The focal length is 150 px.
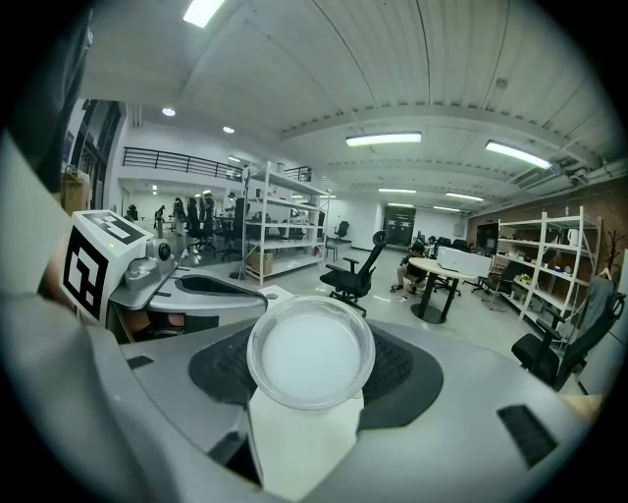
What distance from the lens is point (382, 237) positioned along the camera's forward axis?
1.55 meters

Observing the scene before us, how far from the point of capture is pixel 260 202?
232.5 cm

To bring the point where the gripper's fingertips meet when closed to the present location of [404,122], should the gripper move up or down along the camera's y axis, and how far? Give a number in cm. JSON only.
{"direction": "up", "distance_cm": 193.4}

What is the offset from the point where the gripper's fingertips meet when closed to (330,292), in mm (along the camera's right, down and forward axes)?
(269, 675, 2277)

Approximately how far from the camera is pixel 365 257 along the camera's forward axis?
5.23 meters

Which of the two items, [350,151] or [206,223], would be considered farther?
[206,223]

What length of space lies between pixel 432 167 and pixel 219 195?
8.99 metres

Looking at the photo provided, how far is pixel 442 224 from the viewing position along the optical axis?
5117mm

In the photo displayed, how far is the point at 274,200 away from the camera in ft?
7.54

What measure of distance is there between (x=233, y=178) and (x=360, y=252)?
7749mm

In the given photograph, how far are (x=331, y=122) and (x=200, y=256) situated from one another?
3.36 metres

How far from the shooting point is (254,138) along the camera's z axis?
2752 mm

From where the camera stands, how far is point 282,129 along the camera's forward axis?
2.39 metres

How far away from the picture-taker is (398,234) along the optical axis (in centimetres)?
617.2

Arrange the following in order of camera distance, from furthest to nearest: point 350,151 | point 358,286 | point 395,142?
point 350,151
point 395,142
point 358,286

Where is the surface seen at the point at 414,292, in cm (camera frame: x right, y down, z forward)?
(193.6, 85.2, 248.6)

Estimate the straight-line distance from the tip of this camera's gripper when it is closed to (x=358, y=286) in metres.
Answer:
1.60

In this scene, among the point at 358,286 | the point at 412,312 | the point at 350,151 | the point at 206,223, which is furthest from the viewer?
the point at 206,223

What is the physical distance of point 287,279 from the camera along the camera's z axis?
2.73 m

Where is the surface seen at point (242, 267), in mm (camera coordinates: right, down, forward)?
(-1295, 354, 2524)

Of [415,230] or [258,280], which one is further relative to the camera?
[415,230]

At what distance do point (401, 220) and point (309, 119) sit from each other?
5.67 meters

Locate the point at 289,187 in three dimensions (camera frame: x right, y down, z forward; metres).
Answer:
(-0.530, -1.328, 3.067)

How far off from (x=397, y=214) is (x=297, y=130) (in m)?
5.52

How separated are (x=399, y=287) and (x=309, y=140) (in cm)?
357.4

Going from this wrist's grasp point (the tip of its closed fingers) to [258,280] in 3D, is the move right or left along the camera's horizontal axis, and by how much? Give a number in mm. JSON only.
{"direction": "left", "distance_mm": 974}

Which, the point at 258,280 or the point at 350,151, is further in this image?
the point at 350,151
